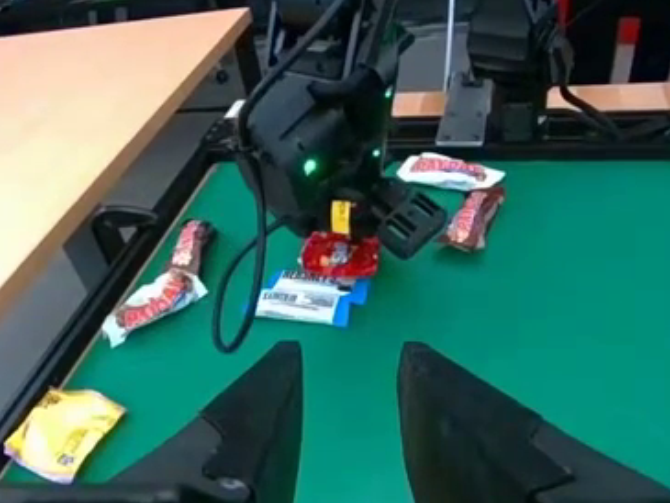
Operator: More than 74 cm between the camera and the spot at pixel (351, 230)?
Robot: no
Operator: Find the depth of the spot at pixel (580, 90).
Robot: 73.8 cm
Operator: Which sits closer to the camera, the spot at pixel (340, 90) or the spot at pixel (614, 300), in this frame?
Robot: the spot at pixel (340, 90)
